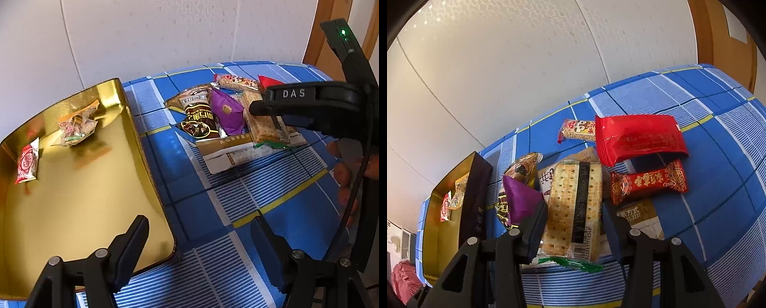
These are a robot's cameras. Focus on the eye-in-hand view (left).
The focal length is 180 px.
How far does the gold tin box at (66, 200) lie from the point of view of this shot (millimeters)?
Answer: ~175 millimeters
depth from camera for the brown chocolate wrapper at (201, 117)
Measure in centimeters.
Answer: ~20.9 centimeters
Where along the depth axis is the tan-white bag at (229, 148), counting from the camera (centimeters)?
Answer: ~19.1 centimeters
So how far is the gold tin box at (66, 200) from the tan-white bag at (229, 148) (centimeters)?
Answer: ~20.9 centimeters
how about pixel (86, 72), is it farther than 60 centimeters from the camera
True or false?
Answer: false
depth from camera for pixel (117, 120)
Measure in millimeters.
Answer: ~262 millimeters
